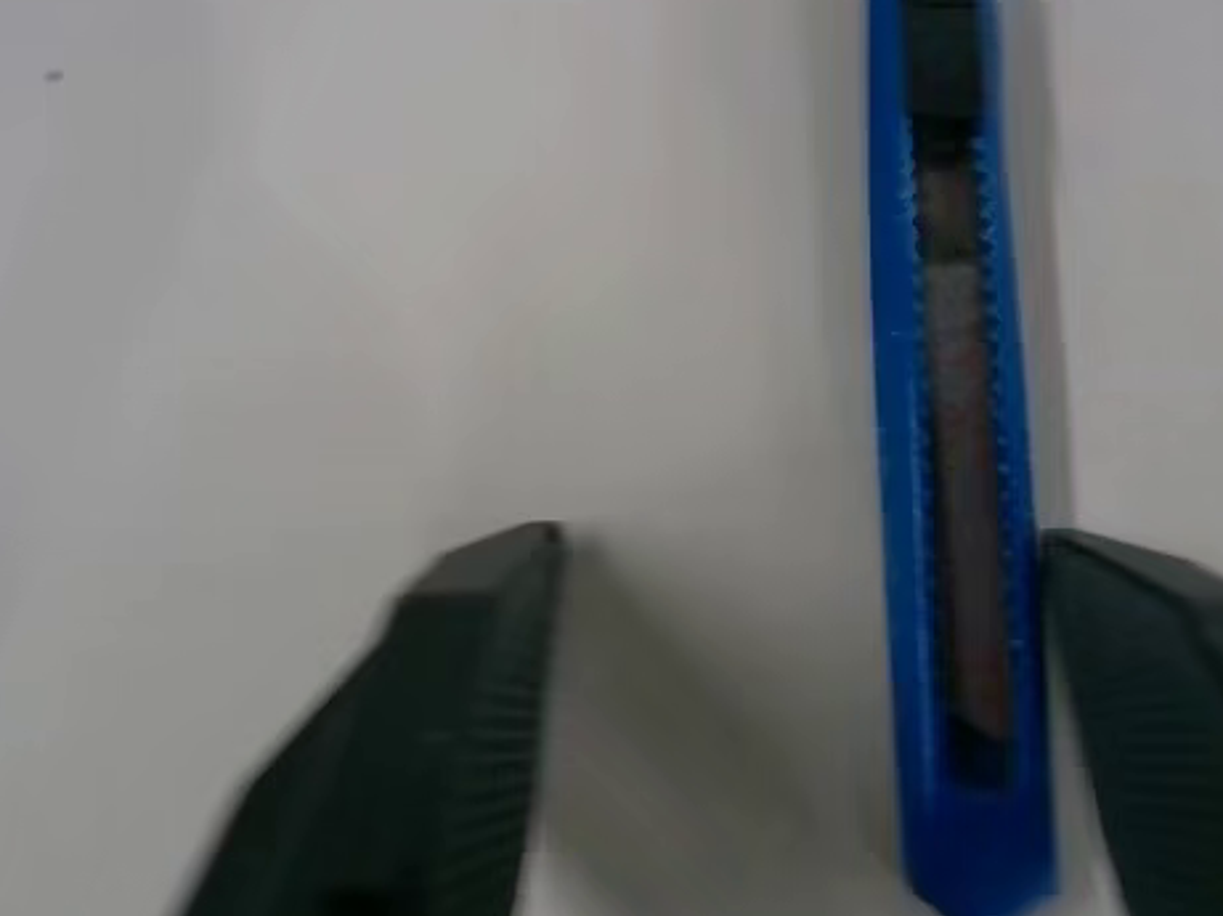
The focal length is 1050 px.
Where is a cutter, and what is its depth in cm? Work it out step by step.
Position in the image: (956, 415)
Endpoints: (877, 399), (1025, 390)
Size in the image = sqrt((1025 - 877)^2 + (399 - 390)^2) = 148 px
Physical size: about 1.4 cm
Distance = focal length * physical size / size in the image = 1050 * 1.4 / 148 = 9.9 cm
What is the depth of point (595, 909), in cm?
9.7
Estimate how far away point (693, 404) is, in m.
0.103
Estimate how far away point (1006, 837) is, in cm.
9.5
